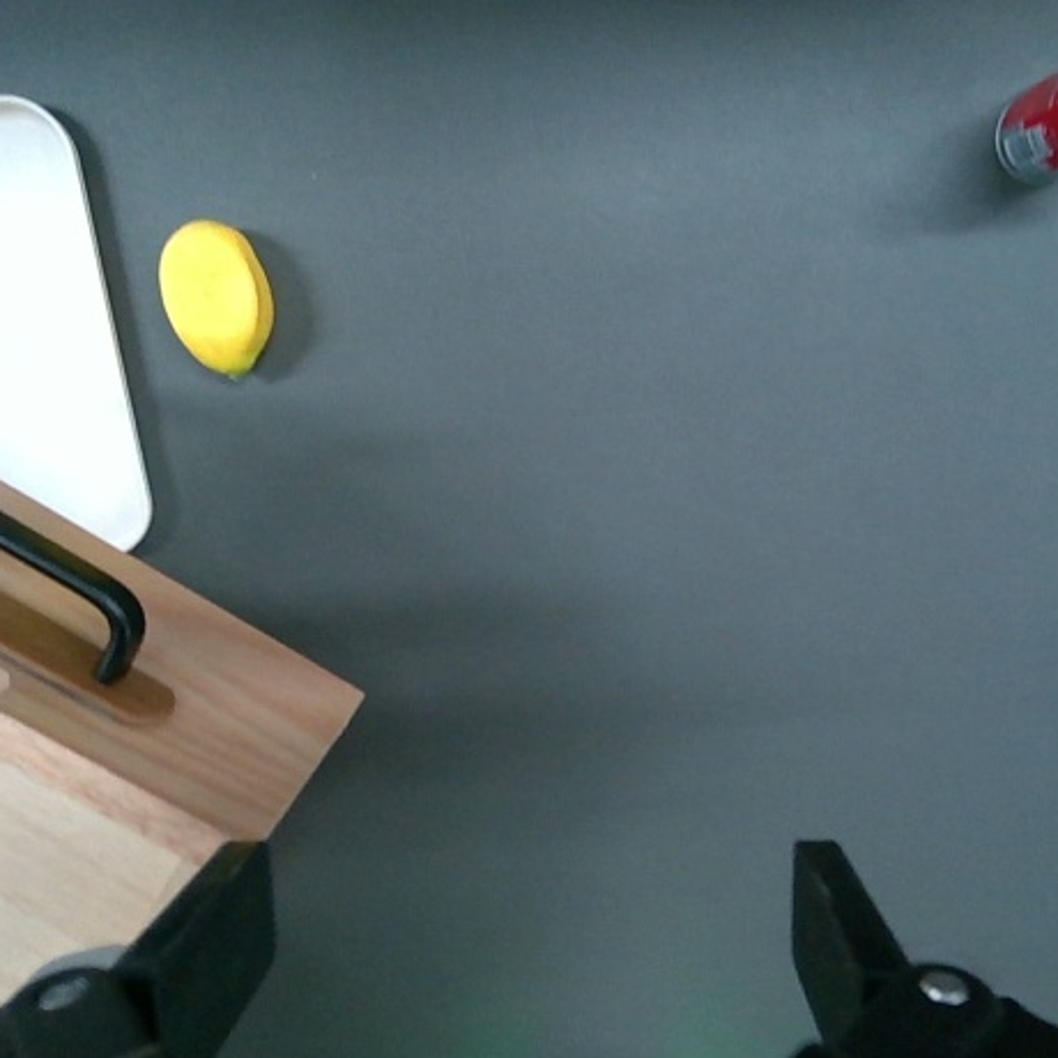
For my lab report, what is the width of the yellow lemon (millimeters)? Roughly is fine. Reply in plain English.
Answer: Probably around 60mm.
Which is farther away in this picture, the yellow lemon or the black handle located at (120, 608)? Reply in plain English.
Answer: The farther one is the yellow lemon.
